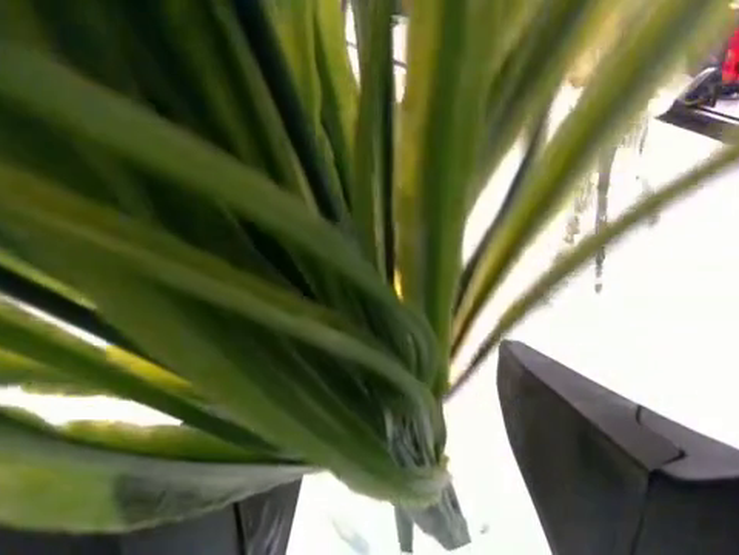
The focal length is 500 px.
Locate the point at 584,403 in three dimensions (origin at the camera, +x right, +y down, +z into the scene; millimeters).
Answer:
(32, 19, 75)

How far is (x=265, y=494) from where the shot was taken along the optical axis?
0.069m

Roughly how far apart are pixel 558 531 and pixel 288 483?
0.044 m

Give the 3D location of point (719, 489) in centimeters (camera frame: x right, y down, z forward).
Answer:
(3.4, 2.0, 4.8)

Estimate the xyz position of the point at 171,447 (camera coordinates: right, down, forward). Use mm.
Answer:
(-25, 21, 62)

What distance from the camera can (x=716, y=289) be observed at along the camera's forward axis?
0.329m

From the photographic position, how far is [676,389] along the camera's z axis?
0.274 meters

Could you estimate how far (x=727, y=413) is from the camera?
0.848 feet

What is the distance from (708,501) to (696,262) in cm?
36.0

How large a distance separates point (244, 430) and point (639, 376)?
27.7 centimetres

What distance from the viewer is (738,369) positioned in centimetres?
27.9

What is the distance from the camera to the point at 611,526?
65 mm

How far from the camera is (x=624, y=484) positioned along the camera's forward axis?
0.206 ft

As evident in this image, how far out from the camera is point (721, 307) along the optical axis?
316mm

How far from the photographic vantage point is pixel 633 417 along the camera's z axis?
0.070m
